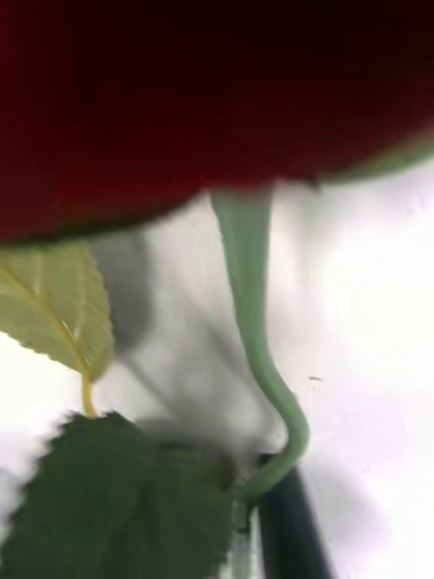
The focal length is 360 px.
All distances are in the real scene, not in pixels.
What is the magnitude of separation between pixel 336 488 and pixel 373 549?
0.03 metres

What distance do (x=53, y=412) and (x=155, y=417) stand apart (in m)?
0.03

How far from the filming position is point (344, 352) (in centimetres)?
8.3

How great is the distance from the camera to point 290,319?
0.263 feet

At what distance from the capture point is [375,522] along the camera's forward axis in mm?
107

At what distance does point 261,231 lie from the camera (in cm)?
7.2

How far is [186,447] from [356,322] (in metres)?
0.06

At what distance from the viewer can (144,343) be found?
85mm

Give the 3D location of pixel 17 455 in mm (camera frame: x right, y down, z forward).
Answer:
(-58, 49, 104)

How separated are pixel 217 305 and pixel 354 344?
0.109 ft

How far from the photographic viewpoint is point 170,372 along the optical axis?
0.09m

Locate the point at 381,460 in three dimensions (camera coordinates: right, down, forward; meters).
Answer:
(0.046, 0.047, 0.096)

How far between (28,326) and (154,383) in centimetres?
3.2

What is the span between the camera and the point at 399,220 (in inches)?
2.74

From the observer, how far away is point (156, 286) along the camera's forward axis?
79 millimetres

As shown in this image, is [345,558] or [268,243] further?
[345,558]

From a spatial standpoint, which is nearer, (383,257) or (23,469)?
(383,257)

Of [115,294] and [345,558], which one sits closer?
[115,294]

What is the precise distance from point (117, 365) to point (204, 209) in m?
0.04

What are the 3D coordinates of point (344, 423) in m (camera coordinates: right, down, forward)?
(0.034, 0.035, 0.092)

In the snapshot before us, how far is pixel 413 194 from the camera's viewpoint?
6.8 centimetres
